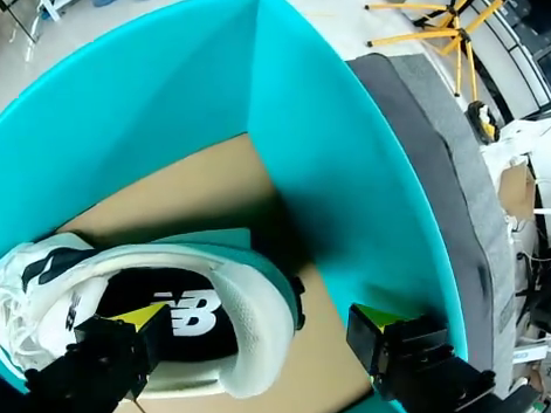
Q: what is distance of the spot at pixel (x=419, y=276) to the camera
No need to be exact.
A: 0.08 m
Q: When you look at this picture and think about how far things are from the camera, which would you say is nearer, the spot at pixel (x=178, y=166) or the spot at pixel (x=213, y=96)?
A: The spot at pixel (x=213, y=96)
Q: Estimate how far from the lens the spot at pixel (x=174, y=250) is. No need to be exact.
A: 0.10 m
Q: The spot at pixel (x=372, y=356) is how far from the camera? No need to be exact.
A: 0.08 m
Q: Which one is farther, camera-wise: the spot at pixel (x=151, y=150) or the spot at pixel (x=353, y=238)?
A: The spot at pixel (x=151, y=150)
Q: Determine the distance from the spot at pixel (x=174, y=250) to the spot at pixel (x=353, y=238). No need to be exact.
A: 0.08 m
